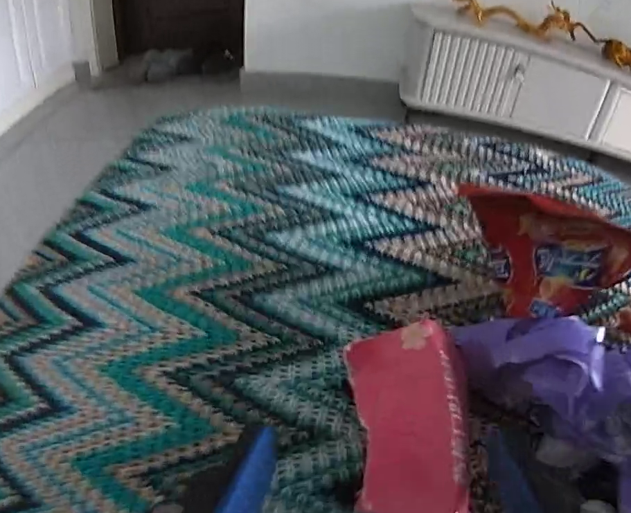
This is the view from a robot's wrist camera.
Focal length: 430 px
Given the rug at [146, 280] and the surface at [569, 457], return the one farther from the camera.
(A) the surface at [569, 457] (B) the rug at [146, 280]
B
What's the camera depth reading for the surface at [167, 447]?
(A) 14 centimeters (B) 2 centimeters (C) 7 centimeters (D) 4 centimeters
A
distance from camera to the surface at [409, 20]?
(A) 130 centimeters (B) 66 centimeters
A
Which one is closer to the lens, the surface at [152, 438] or the surface at [128, 311], in this image?
(A) the surface at [128, 311] (B) the surface at [152, 438]
B
What is the depth value of the surface at [318, 241]?
(A) 15 centimeters (B) 32 centimeters (C) 22 centimeters (D) 10 centimeters
C
At what distance from the camera does the surface at [519, 95] appear?
(A) 114 centimeters (B) 56 centimeters
A
